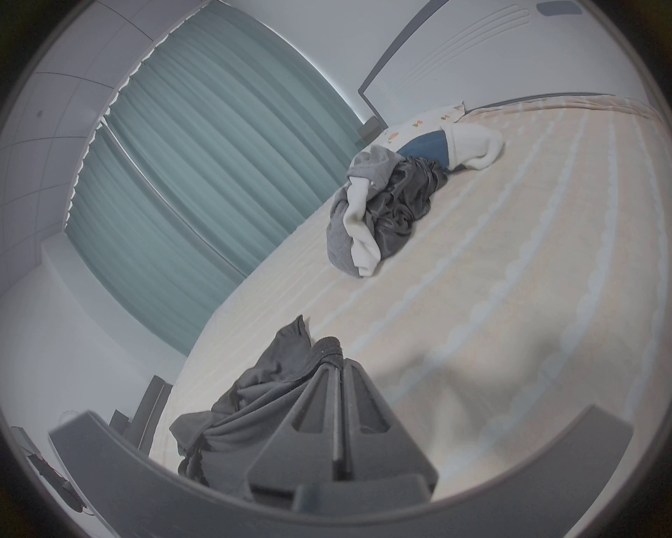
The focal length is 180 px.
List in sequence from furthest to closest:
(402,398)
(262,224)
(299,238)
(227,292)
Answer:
(227,292), (262,224), (299,238), (402,398)

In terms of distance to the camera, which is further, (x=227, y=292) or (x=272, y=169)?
(x=227, y=292)

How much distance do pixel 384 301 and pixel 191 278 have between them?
6.616 ft

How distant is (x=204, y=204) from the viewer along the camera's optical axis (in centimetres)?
130.8

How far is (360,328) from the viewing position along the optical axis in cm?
22.6

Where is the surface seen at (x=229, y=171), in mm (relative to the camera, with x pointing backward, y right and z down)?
(-1249, -871, -809)

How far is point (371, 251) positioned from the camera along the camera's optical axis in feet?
0.920

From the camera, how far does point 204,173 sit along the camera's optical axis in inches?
47.52

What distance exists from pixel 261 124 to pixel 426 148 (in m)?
1.468

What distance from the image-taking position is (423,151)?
304 mm

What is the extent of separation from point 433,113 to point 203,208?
1.739 meters

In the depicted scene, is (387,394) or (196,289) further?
(196,289)

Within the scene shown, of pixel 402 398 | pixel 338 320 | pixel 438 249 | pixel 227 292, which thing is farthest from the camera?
pixel 227 292

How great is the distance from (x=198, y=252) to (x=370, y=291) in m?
1.811

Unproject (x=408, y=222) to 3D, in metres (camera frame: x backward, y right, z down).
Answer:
(-0.291, 0.124, -0.080)

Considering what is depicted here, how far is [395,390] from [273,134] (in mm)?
1688

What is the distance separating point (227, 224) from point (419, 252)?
163.7 cm

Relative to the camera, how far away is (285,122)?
3.872 ft

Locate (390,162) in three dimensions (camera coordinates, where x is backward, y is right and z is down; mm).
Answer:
(-279, 95, -185)

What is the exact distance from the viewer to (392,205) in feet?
0.877

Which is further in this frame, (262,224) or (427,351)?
(262,224)

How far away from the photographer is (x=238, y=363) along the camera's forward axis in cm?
38.5

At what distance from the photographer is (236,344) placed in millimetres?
481
